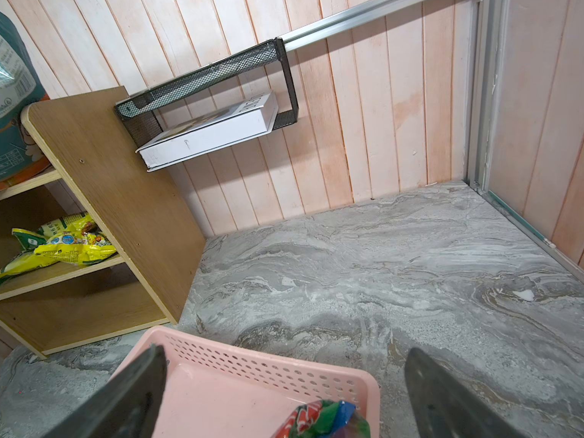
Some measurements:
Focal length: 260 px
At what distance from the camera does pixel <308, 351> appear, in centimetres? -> Somewhere near 38.9 centimetres.
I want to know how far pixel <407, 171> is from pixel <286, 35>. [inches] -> 15.6 inches or so.
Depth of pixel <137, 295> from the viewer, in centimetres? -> 59.0 centimetres from the camera.
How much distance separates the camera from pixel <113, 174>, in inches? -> Roughly 16.6 inches from the viewpoint.
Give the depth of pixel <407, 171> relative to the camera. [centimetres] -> About 63.7 centimetres from the camera.
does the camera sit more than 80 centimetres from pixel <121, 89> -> No
